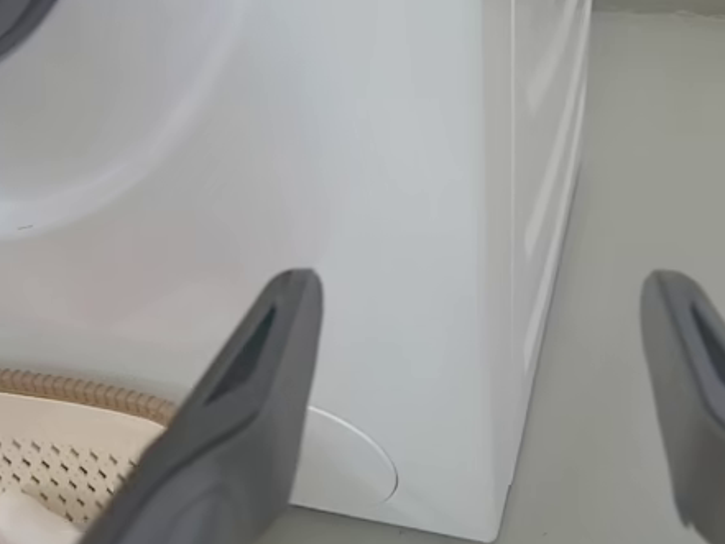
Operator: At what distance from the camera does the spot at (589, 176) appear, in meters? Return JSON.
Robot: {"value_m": 0.79}
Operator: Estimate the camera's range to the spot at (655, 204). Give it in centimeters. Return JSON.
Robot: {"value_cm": 75}
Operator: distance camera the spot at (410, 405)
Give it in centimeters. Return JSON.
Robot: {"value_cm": 41}
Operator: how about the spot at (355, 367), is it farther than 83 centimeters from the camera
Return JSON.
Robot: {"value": false}
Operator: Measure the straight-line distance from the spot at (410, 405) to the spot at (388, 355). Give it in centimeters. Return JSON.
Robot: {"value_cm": 4}
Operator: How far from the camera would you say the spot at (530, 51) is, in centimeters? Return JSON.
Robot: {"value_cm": 36}
